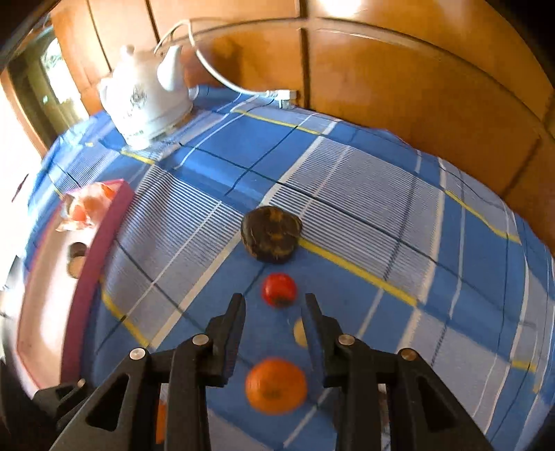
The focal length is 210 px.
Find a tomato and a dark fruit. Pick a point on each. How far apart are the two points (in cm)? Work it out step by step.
Tomato: at (280, 289), depth ≈ 14.8 cm
Dark fruit: at (271, 237), depth ≈ 16.4 cm
Gap across the image ≈ 3.7 cm
Depth gap = 16.4 − 14.8 = 1.6 cm
Total distance = √(gap across the image² + depth gap²) = √(3.7² + 1.6²) = 4.0 cm
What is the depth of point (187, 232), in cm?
20.0
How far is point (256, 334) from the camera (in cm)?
15.1
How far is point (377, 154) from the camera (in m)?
0.233
